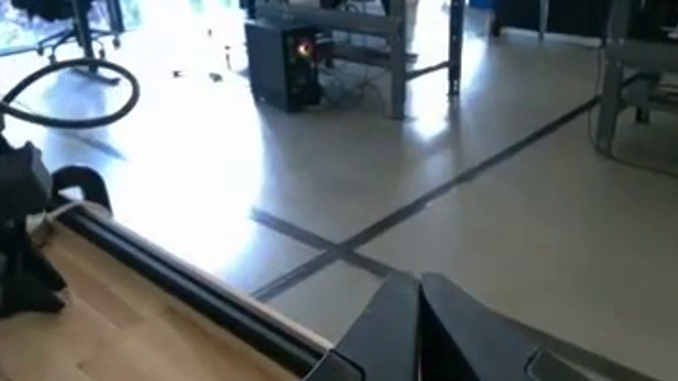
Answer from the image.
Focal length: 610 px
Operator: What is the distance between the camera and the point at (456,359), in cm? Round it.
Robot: 8 centimetres
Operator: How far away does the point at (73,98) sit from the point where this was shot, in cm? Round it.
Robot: 391 centimetres
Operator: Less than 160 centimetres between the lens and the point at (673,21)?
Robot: No
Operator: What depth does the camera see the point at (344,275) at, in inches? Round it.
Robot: 80 inches
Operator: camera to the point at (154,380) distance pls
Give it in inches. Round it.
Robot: 17 inches
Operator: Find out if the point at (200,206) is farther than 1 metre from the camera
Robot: Yes
